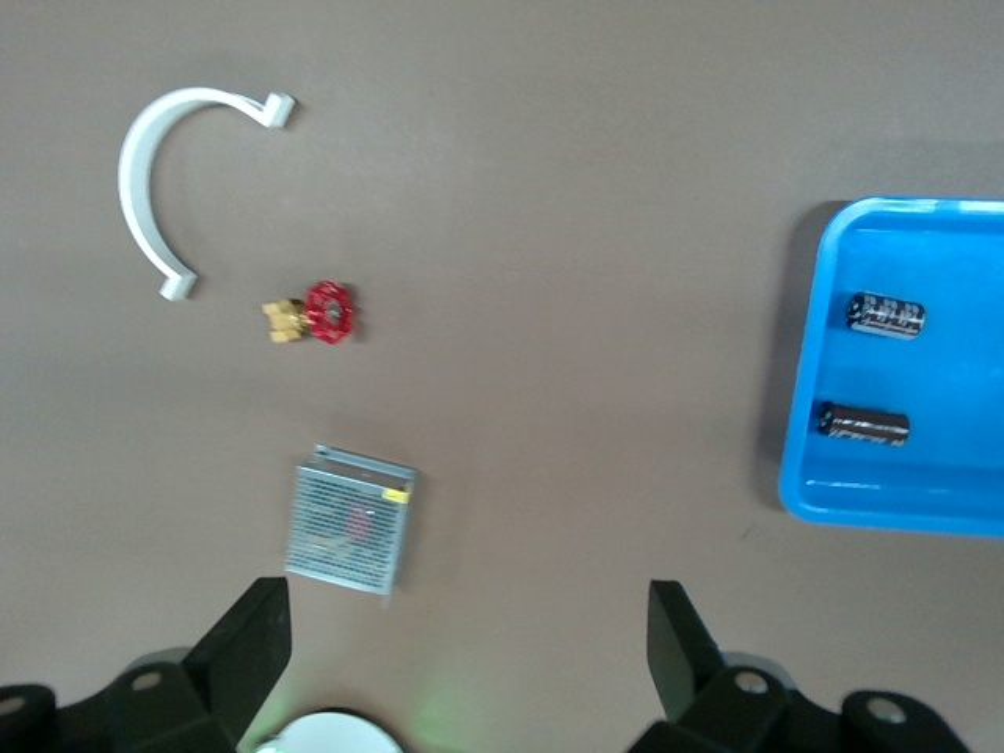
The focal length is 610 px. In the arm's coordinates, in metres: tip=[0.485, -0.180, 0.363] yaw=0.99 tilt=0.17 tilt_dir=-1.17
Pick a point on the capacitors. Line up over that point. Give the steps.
Capacitors: pixel (863, 422)
Where the gripper would land: (536, 355)
Gap right in the picture ~ 0.263 m
Gap up in the picture ~ -0.051 m
Picture right, in the arm's axes = (cos(yaw), sin(yaw)) = (cos(0.99), sin(0.99)) = (0.549, 0.836)
Picture up, in the arm's axes = (-sin(yaw), cos(yaw)) = (-0.836, 0.549)
Move = gap right * picture right + gap up * picture up = 0.263 * (0.549, 0.836) + (-0.051) * (-0.836, 0.549) = (0.187, 0.192) m
Target = tip + move = (0.485, -0.180) + (0.187, 0.192) = (0.672, 0.012) m
Distance to move = sqrt(0.187**2 + 0.192**2) = 0.268 m
Lined up to begin with (within 0.02 m)? 0.268 >= 0.02, so no
